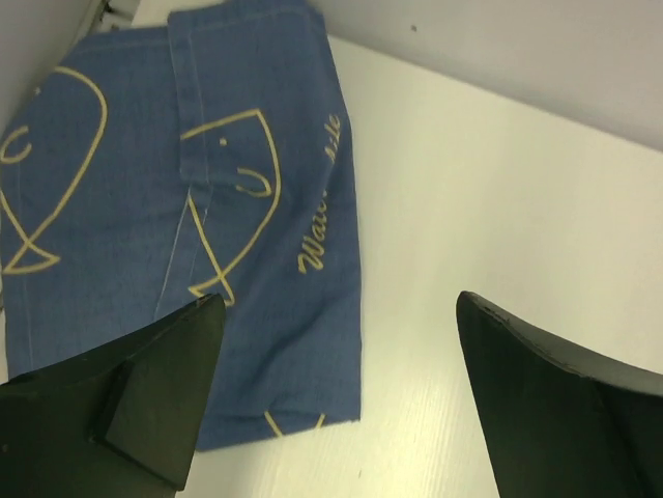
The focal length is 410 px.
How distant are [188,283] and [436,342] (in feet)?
0.83

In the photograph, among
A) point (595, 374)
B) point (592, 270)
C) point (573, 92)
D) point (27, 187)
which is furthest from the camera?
point (592, 270)

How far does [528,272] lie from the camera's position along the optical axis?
1.422 ft

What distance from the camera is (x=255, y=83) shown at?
0.43 m

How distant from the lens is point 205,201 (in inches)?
15.90

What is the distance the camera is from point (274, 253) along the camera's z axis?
40.2cm

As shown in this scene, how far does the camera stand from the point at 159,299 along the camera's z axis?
38.6cm

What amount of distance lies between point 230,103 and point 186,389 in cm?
36.9

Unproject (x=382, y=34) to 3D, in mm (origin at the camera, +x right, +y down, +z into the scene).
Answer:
(47, -221, 413)

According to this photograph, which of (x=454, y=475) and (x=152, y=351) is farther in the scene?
(x=454, y=475)

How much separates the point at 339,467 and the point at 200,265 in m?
0.24

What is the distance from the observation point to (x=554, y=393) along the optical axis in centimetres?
8.0

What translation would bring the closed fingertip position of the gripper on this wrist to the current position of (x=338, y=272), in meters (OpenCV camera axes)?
(0.000, 0.003, 0.257)

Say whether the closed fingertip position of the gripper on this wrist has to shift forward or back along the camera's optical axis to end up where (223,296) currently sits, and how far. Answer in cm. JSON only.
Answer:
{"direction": "forward", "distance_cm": 24.3}

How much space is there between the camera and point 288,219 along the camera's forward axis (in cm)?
40.8

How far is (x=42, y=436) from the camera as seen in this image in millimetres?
60

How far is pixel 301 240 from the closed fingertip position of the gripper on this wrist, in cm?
26.1

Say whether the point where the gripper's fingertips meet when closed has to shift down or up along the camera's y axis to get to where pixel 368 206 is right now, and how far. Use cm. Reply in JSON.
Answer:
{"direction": "up", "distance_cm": 6.4}

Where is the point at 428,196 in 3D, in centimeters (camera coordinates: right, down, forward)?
(9.8, -5.7, 43.3)

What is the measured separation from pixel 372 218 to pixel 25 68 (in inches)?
14.18

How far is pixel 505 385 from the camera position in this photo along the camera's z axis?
0.345ft

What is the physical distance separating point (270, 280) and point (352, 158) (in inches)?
6.06

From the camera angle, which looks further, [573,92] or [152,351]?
[573,92]

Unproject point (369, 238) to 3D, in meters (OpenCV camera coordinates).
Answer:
(0.033, -0.012, 0.418)

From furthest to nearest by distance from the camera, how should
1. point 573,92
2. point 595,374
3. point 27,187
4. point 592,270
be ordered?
point 592,270, point 573,92, point 27,187, point 595,374

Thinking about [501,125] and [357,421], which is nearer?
[357,421]

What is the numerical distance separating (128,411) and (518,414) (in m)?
0.09
